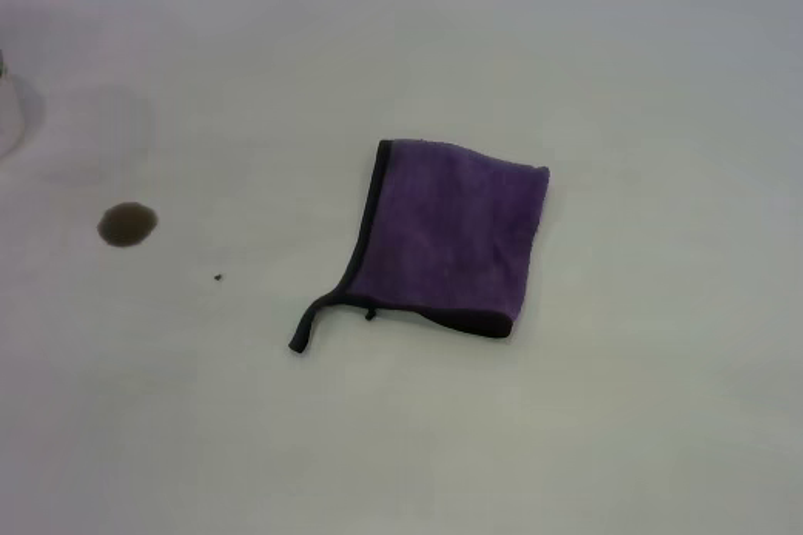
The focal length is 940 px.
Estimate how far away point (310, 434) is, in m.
0.516
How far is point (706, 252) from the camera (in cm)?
59.0
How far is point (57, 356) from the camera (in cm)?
53.7
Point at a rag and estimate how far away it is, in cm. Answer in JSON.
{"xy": [447, 239], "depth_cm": 57.2}
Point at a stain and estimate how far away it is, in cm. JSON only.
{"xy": [127, 225], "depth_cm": 58.7}
